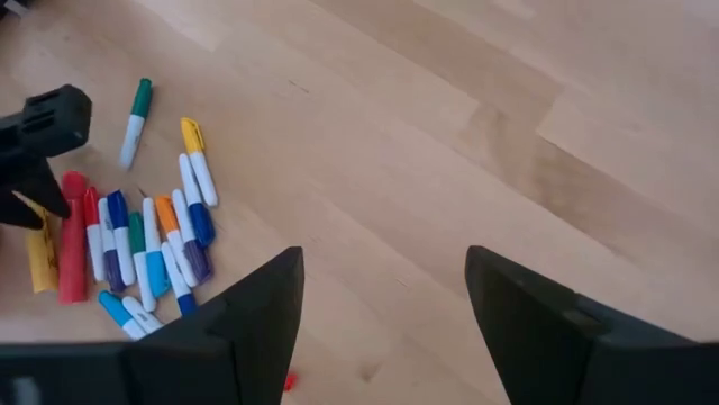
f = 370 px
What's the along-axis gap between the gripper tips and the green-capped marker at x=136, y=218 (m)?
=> roughly 0.201 meters
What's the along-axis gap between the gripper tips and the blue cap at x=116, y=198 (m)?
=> roughly 0.212 meters
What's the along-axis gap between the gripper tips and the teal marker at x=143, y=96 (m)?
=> roughly 0.261 meters
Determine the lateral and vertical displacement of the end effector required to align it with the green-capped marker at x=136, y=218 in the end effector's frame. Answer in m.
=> left by 0.210 meters / down by 0.072 meters
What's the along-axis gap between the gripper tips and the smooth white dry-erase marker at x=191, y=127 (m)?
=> roughly 0.237 meters
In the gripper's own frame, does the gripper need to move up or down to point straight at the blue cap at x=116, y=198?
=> down
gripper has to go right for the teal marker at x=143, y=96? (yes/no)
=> no
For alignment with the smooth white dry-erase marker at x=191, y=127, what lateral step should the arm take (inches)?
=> left by 6.5 inches
